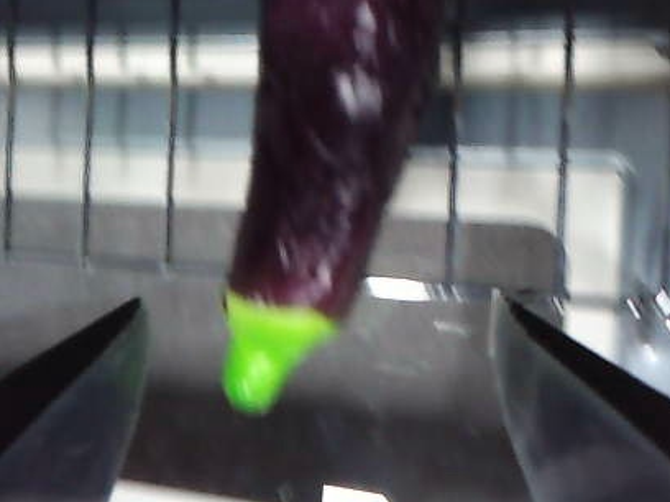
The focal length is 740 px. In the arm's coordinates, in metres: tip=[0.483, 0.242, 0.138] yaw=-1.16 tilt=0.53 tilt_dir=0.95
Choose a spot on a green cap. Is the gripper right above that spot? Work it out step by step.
Green cap: pixel (275, 333)
Where the gripper would land: (419, 282)
Offset right in the picture ≈ -0.021 m
Offset up in the picture ≈ -0.008 m
Picture right, in the arm's axes = (cos(yaw), sin(yaw)) = (cos(-1.16), sin(-1.16)) = (0.399, -0.917)
Picture up, in the arm's axes = (-sin(yaw), cos(yaw)) = (0.917, 0.399)
Move = offset right * picture right + offset up * picture up = -0.021 * (0.399, -0.917) + (-0.008) * (0.917, 0.399) = (-0.016, 0.016) m
New position = tip + move = (0.483, 0.242) + (-0.016, 0.016) = (0.467, 0.258) m
Length of the move = sqrt((-0.016)^2 + 0.016^2) = 0.023 m
Lined up (within 0.02 m)? 0.023 >= 0.02, so no
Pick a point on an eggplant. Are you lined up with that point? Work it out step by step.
Eggplant: pixel (355, 4)
Where the gripper would land: (419, 282)
Offset right in the picture ≈ -0.001 m
Offset up in the picture ≈ 0.066 m
Picture right, in the arm's axes = (cos(yaw), sin(yaw)) = (cos(-1.16), sin(-1.16)) = (0.399, -0.917)
Picture up, in the arm's axes = (-sin(yaw), cos(yaw)) = (0.917, 0.399)
Move = offset right * picture right + offset up * picture up = -0.001 * (0.399, -0.917) + 0.066 * (0.917, 0.399) = (0.060, 0.027) m
New position = tip + move = (0.483, 0.242) + (0.060, 0.027) = (0.543, 0.269) m
Length of the move = sqrt(0.060^2 + 0.027^2) = 0.066 m
Lined up (within 0.02 m)? 0.066 >= 0.02, so no
